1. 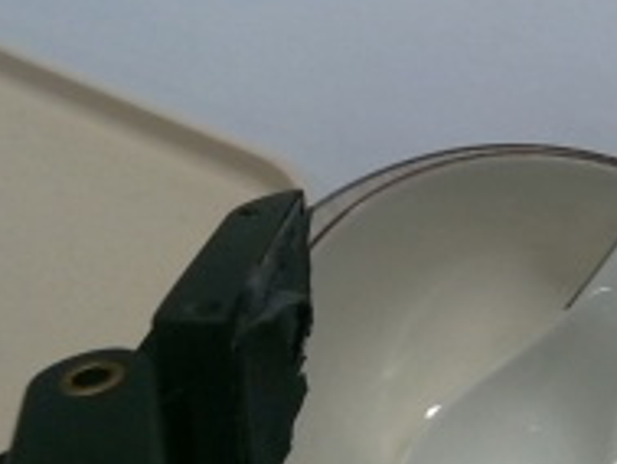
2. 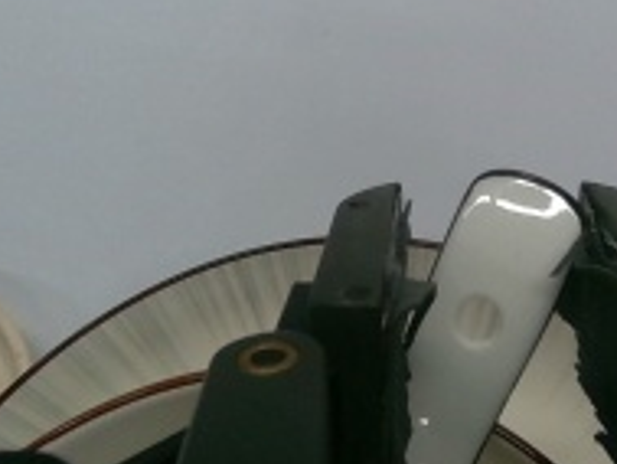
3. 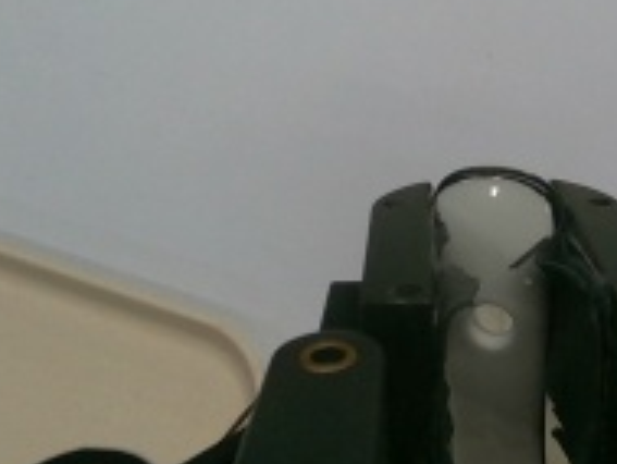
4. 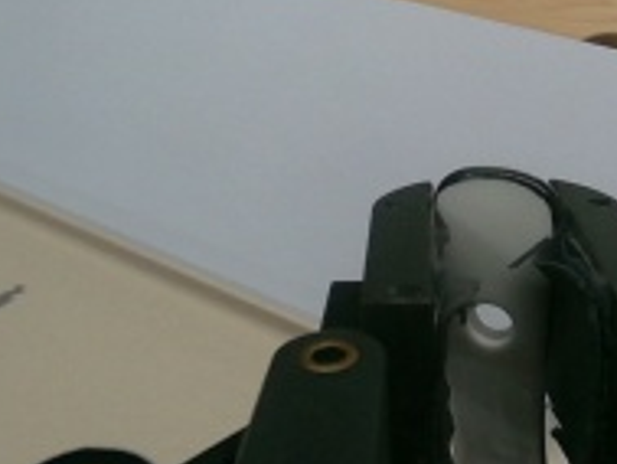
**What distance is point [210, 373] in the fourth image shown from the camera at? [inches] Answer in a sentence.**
It's 12.9 in away.

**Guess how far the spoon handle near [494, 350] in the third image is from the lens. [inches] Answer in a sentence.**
The depth is 3.7 in.

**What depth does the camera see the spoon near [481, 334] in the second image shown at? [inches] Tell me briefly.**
About 3.8 in from the camera.

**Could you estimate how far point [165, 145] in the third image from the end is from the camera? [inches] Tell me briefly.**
Roughly 8.5 in.

